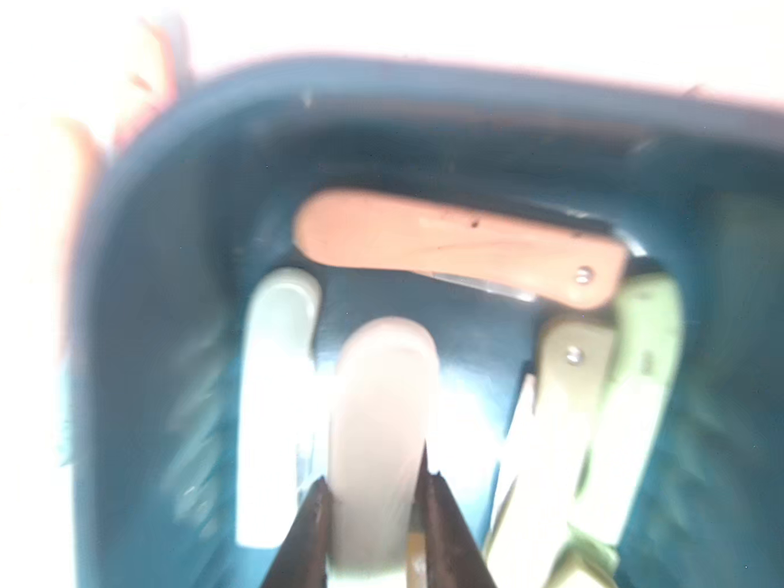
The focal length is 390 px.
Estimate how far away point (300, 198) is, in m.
0.128
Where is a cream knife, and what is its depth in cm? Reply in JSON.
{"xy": [560, 441], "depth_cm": 13.1}
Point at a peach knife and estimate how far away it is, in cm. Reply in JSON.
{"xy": [459, 245], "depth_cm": 12.1}
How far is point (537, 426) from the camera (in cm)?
13.0
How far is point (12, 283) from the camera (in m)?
0.145
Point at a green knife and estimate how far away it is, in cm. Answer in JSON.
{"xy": [638, 412], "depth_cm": 12.3}
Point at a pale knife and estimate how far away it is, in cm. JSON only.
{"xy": [275, 401], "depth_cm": 13.9}
